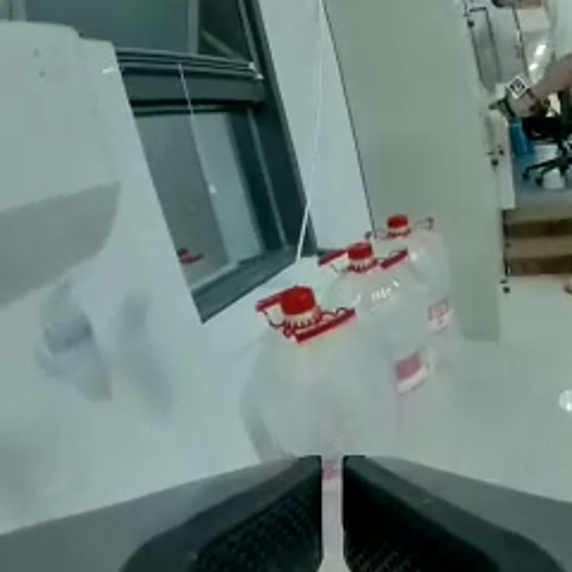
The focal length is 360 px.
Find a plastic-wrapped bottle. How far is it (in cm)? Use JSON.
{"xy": [375, 287], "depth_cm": 84.7}
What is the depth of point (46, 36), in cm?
15.1
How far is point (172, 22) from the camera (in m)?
1.060
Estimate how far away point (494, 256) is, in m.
1.190
